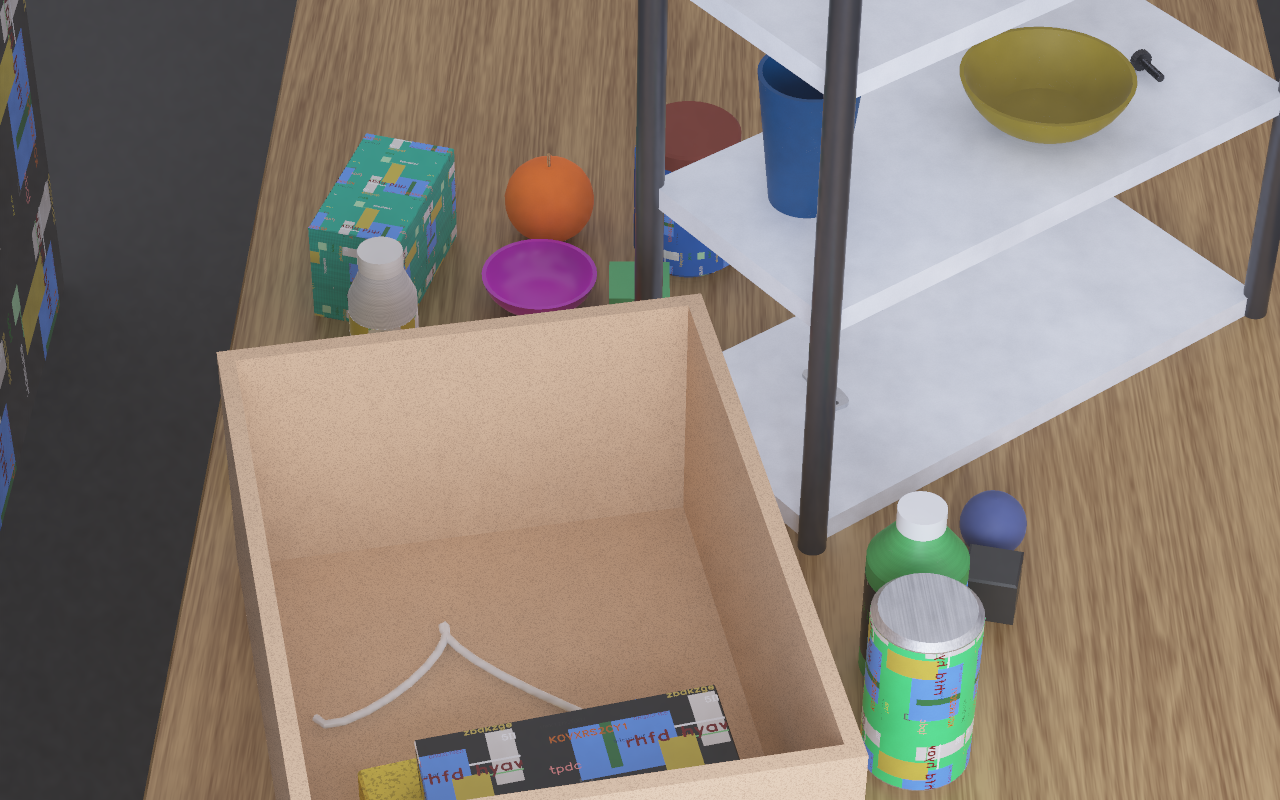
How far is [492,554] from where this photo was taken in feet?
6.527

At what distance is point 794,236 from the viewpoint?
76.58 inches

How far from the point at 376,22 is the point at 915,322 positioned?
563mm

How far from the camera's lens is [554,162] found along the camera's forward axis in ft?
7.293

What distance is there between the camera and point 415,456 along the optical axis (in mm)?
1951

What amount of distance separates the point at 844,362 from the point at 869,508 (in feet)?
0.454

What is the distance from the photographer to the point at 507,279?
7.227 ft

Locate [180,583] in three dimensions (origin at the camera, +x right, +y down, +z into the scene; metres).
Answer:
(-0.420, 0.168, 2.842)

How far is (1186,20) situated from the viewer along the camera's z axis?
2.481 metres

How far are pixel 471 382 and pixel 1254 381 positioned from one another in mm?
567

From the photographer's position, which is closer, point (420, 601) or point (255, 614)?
point (255, 614)

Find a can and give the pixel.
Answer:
(921,680)

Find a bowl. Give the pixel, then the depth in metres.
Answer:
(539,276), 2.210 metres

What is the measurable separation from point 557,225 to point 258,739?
0.507m

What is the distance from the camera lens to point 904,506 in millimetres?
1840

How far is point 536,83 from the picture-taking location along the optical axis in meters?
2.403

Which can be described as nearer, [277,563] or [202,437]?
[277,563]

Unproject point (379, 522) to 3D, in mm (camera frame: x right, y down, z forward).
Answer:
(-166, 78, 1980)
